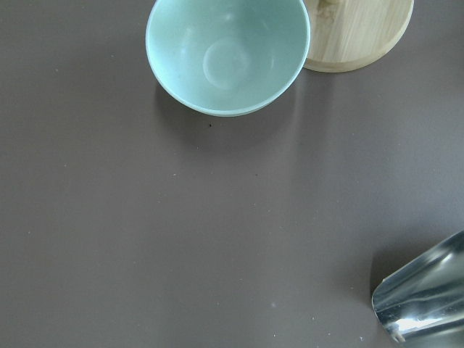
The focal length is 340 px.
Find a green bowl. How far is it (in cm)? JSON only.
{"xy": [225, 56], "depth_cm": 32.6}
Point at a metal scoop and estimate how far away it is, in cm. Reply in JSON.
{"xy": [417, 302], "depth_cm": 27.4}
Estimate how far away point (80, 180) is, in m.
0.327
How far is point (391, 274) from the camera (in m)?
0.295
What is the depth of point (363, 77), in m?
0.317
